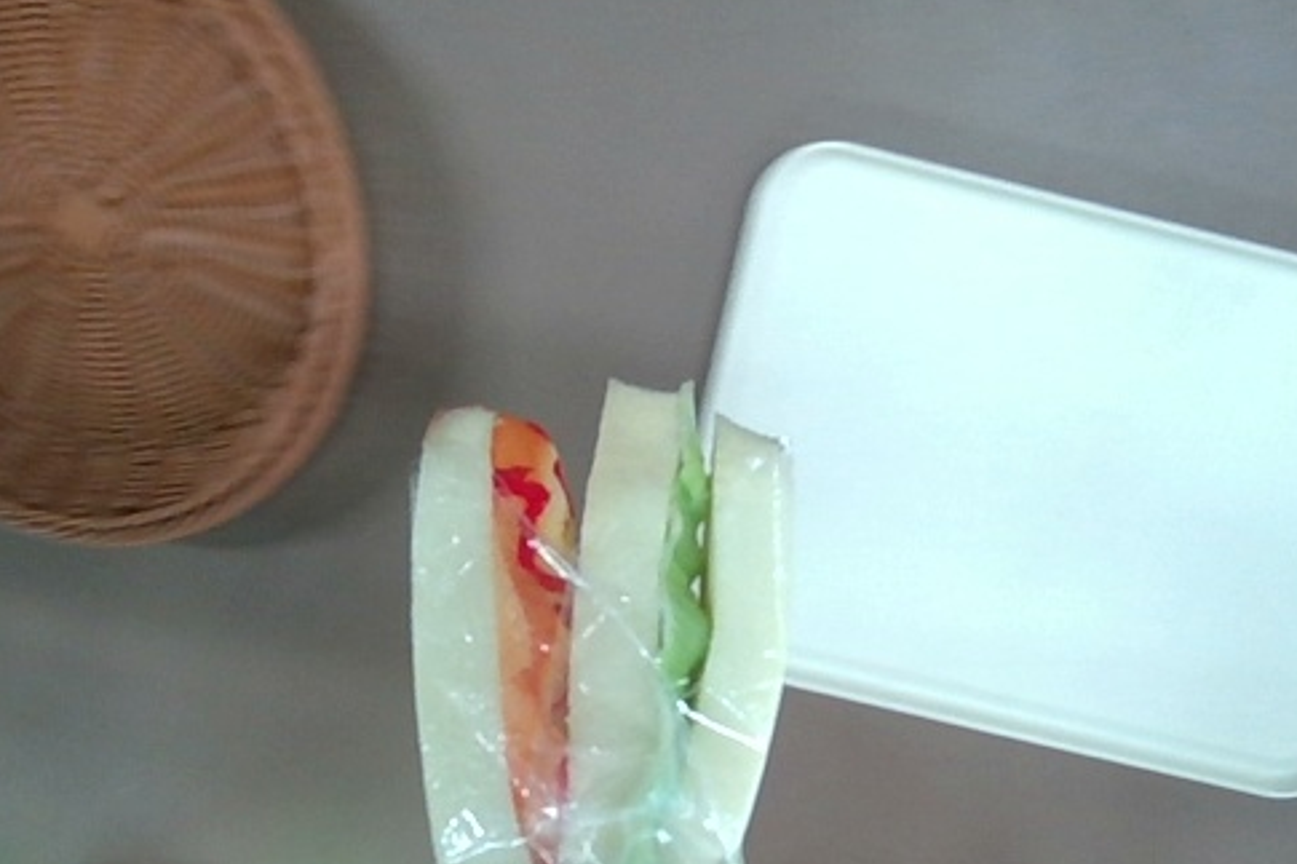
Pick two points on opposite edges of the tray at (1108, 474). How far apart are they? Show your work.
Real size ≈ 27.0 cm
Edge pixels: (1042, 746), (1165, 225)
Size in pixels = sqrt((1165 - 1042)^2 + (746 - 225)^2) = 535 px
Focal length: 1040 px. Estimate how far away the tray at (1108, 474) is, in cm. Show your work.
Distance from the camera = focal length * real size / size in pixels = 1040 * 27.0 / 535 = 52.5 cm
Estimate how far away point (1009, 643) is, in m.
0.54
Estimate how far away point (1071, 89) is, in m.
0.45
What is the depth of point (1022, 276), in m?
0.48
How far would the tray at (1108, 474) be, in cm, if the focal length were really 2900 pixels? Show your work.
Distance from the camera = focal length * real size / size in pixels = 2900 * 27.0 / 535 = 146.4 cm
